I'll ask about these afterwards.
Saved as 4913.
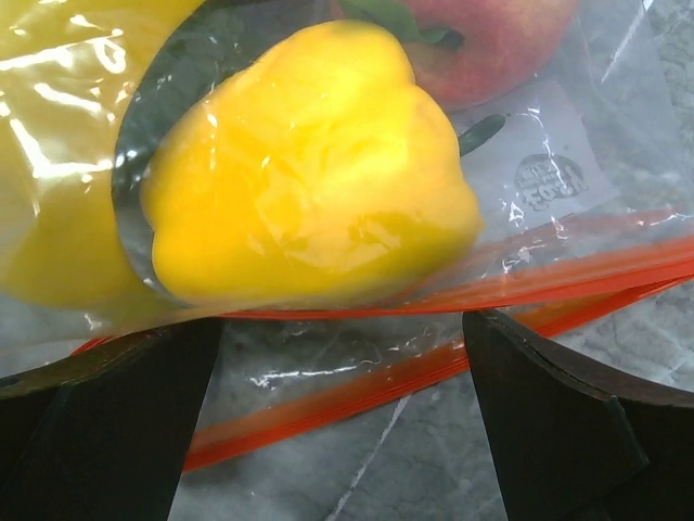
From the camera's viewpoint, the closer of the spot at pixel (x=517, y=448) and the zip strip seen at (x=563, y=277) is the spot at pixel (x=517, y=448).
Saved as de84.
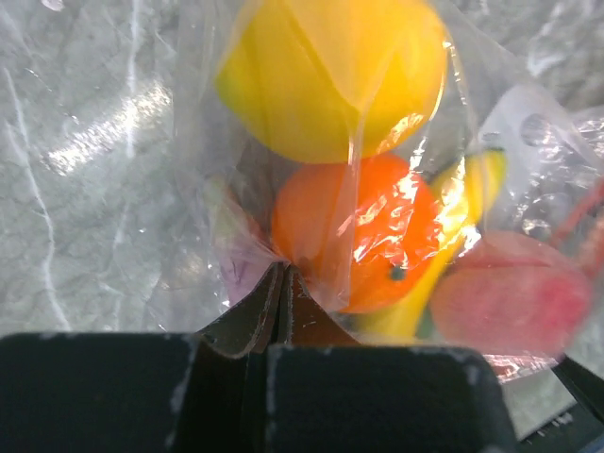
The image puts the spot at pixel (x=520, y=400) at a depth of 305 millimetres.
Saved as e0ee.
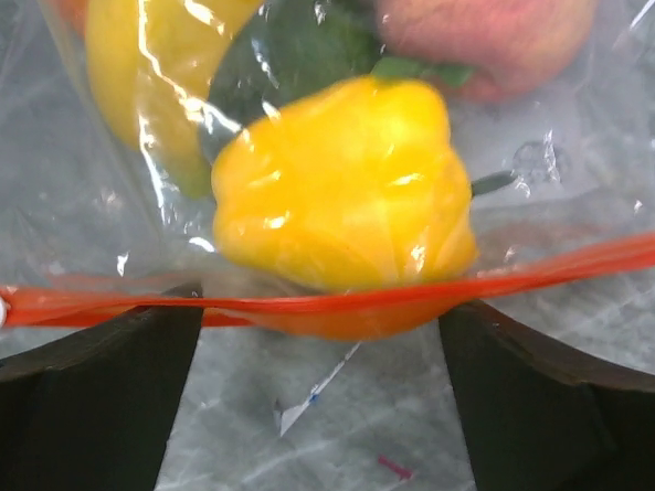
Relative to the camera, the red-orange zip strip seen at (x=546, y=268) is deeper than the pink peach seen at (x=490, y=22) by 49 millimetres.
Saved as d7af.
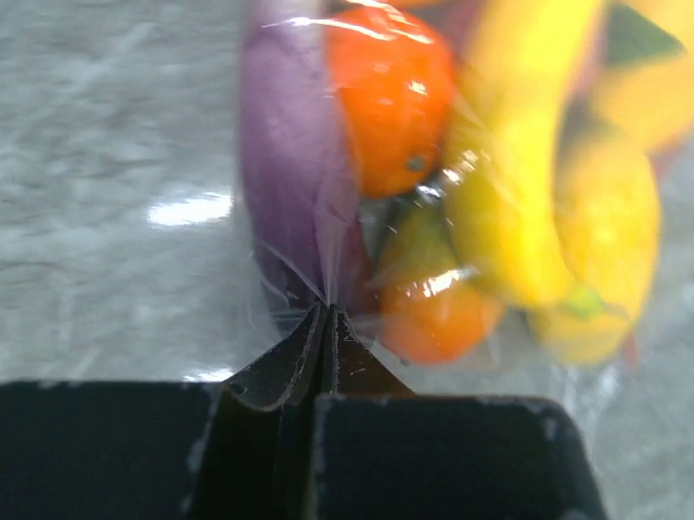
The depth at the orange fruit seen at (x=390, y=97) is 161 millimetres.
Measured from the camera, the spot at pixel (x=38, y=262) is 197 millimetres away.
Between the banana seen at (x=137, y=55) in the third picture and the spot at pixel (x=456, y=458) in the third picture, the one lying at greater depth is the spot at pixel (x=456, y=458) in the third picture.
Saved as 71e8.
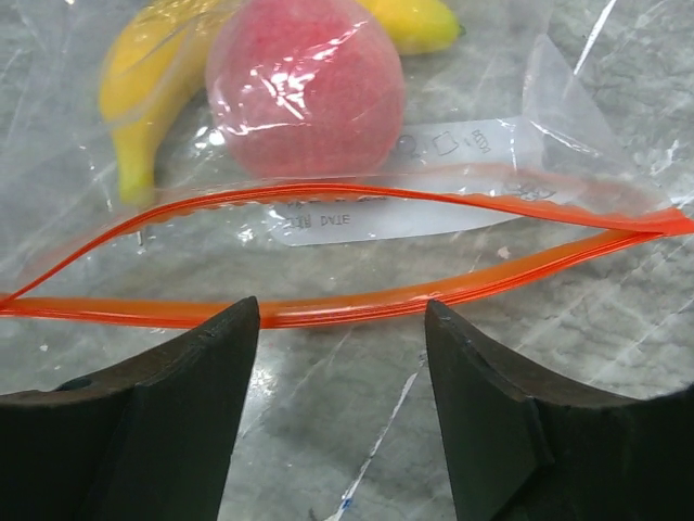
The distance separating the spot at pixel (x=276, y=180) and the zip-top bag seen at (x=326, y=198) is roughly 27 millimetres.
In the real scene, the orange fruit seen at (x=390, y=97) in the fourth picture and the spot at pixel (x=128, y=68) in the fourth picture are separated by 128 millimetres, point to point.
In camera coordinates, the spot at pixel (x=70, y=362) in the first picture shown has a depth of 89 millimetres.
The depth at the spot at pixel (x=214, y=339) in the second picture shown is 75 millimetres.
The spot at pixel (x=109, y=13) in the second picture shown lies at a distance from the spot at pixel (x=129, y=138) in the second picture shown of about 52 millimetres.
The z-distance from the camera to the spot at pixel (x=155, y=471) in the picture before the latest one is 30 millimetres.
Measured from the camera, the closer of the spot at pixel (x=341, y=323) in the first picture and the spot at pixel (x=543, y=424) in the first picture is the spot at pixel (x=543, y=424) in the first picture.
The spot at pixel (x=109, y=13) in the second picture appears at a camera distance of 154 millimetres.
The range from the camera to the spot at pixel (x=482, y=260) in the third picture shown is 188 millimetres.
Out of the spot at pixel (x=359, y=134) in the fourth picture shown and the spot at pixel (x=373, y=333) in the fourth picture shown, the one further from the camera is the spot at pixel (x=373, y=333) in the fourth picture shown.
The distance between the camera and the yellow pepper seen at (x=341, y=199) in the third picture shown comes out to 119 millimetres.
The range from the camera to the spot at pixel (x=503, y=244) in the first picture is 157 millimetres.
